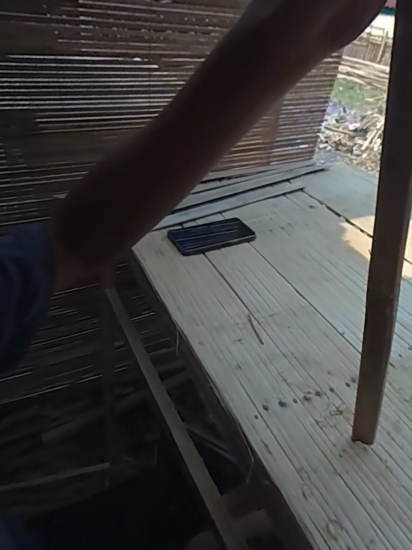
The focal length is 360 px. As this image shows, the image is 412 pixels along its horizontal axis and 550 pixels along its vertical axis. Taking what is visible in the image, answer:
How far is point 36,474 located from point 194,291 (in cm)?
87.3

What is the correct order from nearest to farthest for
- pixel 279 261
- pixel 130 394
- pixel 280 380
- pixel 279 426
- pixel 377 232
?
pixel 377 232
pixel 279 426
pixel 280 380
pixel 279 261
pixel 130 394

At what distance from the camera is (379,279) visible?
0.923ft

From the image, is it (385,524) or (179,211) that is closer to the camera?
(385,524)

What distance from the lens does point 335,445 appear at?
1.298ft

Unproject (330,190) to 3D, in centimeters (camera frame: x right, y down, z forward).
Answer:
(32.2, -21.8, 92.5)

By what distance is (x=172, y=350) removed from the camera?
4.510ft

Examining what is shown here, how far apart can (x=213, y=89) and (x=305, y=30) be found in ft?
0.175

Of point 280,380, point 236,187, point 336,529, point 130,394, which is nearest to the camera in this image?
point 336,529

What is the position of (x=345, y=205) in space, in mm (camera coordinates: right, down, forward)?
(341, -170, 870)

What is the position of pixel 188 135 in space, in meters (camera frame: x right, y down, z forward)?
(-0.011, -0.089, 0.227)

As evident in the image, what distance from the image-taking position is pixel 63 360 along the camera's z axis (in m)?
1.109

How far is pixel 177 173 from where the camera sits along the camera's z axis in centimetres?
25.3

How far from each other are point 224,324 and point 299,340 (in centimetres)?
11.2

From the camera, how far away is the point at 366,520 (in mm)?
337

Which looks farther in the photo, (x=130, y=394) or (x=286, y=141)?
(x=130, y=394)

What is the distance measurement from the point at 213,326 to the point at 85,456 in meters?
0.859

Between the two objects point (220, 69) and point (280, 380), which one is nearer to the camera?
point (220, 69)

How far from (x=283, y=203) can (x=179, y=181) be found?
645 millimetres

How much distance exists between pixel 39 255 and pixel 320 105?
0.975 metres

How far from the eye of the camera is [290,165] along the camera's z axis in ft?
3.422

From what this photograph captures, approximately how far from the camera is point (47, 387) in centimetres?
115.1

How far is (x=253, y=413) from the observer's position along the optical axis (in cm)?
41.6
